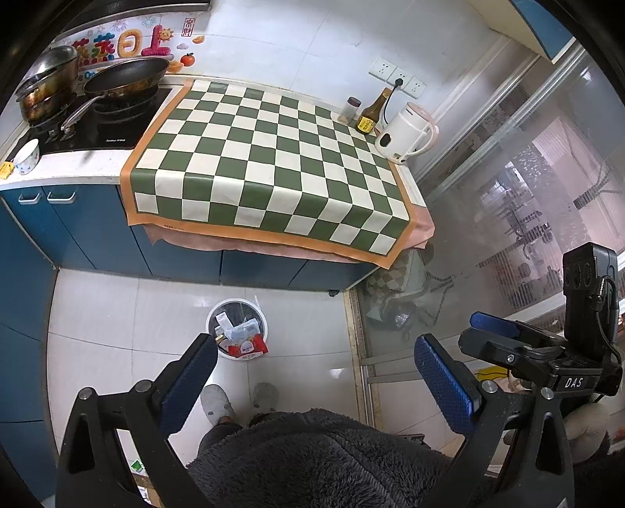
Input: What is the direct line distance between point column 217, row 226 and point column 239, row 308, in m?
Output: 0.456
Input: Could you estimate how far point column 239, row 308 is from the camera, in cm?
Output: 97.4
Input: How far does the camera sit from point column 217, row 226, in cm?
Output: 62.7
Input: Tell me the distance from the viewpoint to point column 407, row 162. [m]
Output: 1.004
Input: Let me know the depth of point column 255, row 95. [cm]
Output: 73.3
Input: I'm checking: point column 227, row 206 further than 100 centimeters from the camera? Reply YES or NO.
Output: NO.
